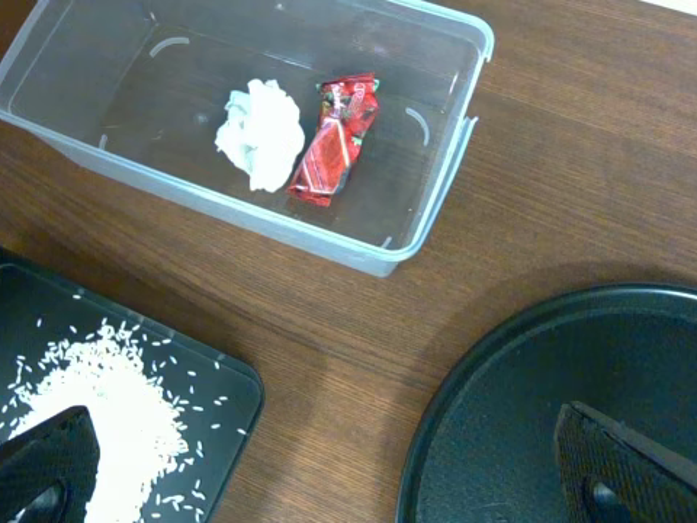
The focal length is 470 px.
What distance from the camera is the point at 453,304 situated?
374 millimetres

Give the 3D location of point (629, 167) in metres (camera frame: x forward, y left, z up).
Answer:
(0.409, -0.238, 0.080)

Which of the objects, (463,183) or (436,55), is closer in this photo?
(436,55)

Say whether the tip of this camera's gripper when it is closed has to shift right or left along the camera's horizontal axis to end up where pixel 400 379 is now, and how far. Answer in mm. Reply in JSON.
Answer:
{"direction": "right", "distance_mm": 43}

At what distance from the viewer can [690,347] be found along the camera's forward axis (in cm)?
36.2

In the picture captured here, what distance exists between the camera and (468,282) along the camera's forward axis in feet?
1.245

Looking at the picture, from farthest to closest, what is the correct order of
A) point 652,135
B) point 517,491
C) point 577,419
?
point 652,135
point 517,491
point 577,419

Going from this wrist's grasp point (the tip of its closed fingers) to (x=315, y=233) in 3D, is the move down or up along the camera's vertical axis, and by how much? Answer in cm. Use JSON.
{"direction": "up", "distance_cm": 5.1}

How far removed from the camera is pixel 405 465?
13.07 inches

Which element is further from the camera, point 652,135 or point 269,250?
point 652,135

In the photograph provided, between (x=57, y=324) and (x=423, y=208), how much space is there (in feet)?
0.973

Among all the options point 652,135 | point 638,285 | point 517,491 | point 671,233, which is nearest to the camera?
point 517,491

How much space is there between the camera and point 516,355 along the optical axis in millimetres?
359

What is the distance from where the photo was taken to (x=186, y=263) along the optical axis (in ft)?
1.254

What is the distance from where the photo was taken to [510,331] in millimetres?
363

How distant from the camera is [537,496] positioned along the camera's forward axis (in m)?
0.333

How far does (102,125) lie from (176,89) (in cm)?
7.4

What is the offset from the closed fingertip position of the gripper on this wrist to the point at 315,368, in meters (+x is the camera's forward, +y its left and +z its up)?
(0.264, 0.020, -0.047)

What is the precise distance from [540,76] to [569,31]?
59mm

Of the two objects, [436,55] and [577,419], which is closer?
[577,419]

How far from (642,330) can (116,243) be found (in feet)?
1.391

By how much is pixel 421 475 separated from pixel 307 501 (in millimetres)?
84

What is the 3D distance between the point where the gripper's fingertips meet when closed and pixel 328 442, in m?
0.269

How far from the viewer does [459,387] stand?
35.1 centimetres

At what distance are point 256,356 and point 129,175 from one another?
0.165m

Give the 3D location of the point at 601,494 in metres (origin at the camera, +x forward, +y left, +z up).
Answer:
(0.084, -0.044, -0.041)

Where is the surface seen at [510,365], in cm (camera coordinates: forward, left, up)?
(35.7, -12.0, -7.8)
